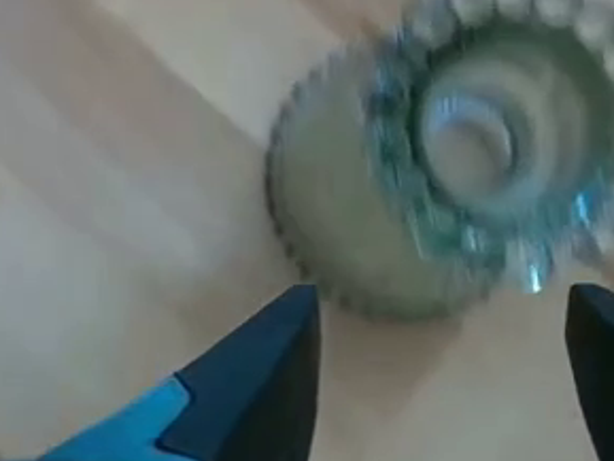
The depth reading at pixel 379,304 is 16.8 centimeters.
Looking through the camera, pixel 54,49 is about 17.0 centimeters away.
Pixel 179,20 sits 16.9 centimeters from the camera.
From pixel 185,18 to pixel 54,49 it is 3.2 centimeters.
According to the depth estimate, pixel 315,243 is 16.7 centimeters from the camera.
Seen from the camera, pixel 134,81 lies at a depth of 17.0 centimeters.
